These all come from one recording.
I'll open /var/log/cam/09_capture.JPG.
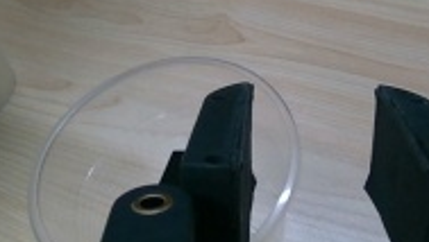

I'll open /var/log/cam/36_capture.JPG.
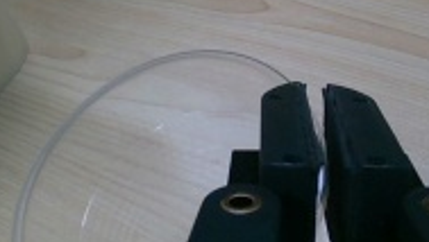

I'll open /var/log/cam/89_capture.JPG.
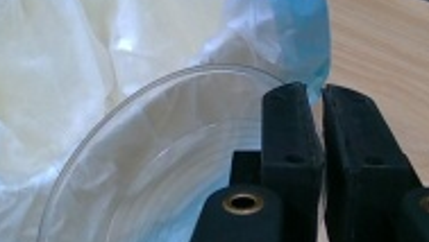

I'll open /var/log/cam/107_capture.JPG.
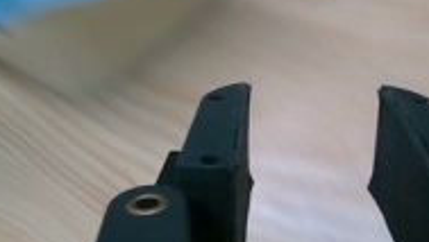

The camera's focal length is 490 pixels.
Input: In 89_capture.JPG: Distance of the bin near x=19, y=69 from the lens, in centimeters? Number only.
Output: 32.6
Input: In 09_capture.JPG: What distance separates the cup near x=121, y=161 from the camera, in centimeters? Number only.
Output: 24.6
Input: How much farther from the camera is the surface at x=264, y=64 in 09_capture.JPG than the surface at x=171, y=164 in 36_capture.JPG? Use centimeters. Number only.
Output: 4.8
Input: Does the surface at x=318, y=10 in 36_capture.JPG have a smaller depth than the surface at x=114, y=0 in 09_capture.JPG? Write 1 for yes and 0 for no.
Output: 1
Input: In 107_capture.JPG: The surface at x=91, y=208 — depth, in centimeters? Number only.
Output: 22.0
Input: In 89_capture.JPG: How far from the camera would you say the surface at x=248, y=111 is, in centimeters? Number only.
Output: 26.4
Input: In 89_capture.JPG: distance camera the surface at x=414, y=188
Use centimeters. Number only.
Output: 7.5
